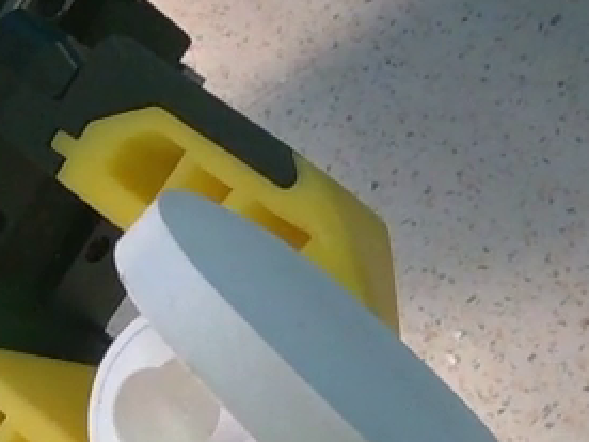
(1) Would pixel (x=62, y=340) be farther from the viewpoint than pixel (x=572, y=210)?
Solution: No
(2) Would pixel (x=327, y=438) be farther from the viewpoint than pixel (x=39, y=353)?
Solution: No
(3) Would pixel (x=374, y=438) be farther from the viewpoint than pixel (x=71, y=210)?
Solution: No
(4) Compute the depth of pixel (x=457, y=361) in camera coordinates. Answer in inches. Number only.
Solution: 14.4
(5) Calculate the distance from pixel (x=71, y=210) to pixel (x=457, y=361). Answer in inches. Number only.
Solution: 9.3
